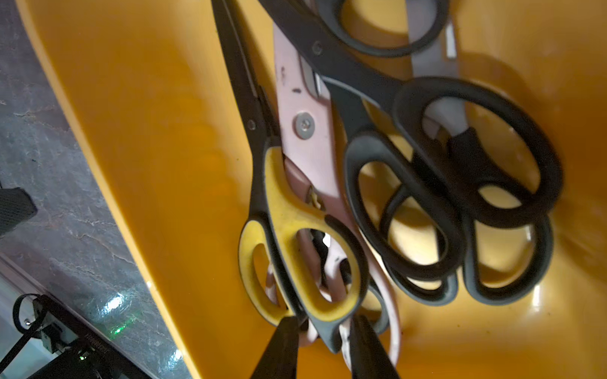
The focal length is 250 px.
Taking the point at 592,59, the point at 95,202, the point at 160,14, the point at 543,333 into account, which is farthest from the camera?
the point at 95,202

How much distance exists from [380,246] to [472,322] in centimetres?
6.6

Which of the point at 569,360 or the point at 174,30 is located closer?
the point at 569,360

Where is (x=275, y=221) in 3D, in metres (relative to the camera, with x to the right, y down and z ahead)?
(-0.013, 0.014, 0.120)

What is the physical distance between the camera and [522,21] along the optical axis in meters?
0.09

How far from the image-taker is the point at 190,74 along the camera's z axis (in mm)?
141

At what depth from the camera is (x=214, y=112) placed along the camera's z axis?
147mm

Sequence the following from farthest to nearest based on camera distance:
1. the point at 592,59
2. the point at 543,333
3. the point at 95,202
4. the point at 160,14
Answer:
1. the point at 95,202
2. the point at 160,14
3. the point at 543,333
4. the point at 592,59

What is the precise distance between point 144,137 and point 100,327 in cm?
28.3

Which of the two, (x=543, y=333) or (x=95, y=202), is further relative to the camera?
(x=95, y=202)

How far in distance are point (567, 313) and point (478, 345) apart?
4.0cm

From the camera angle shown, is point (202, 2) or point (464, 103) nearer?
point (464, 103)

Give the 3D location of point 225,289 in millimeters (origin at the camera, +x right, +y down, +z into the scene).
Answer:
(-40, 49, 136)

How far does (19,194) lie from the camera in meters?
0.16

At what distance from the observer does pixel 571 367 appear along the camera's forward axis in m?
0.09

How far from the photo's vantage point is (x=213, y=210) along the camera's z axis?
0.463 ft

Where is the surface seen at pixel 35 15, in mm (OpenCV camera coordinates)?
(-94, -57, 96)

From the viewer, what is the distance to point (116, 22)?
0.373 feet

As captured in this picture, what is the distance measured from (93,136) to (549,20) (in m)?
0.17

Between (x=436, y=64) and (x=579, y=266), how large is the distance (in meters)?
0.10

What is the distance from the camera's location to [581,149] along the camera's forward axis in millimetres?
88

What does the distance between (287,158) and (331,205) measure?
30mm

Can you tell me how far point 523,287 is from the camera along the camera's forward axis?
99 millimetres
